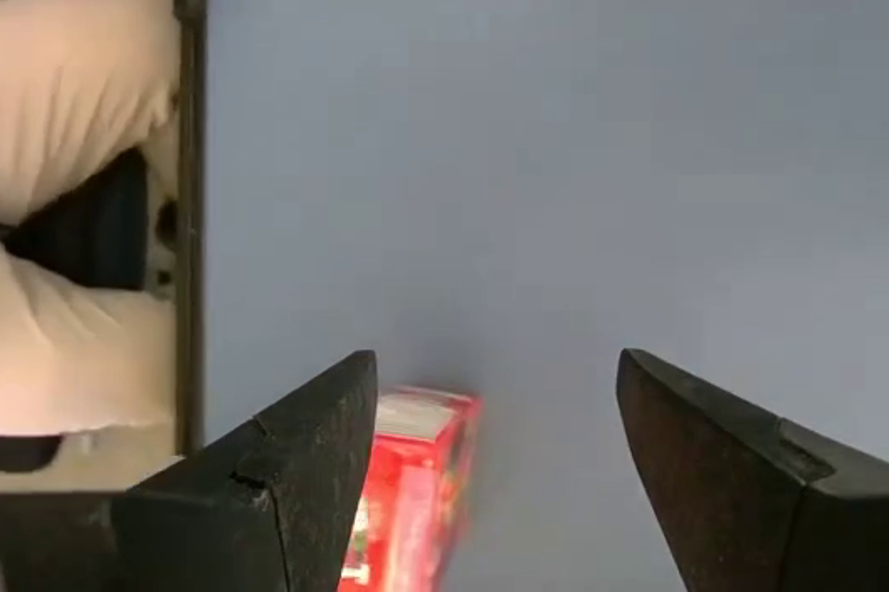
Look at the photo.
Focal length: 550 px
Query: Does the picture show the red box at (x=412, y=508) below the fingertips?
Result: Yes.
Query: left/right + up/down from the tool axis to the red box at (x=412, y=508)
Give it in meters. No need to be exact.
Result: Left: 0.03 metres / down: 0.08 metres.
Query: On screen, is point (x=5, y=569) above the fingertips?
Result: No.
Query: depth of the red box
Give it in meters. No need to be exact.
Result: 0.18 metres.
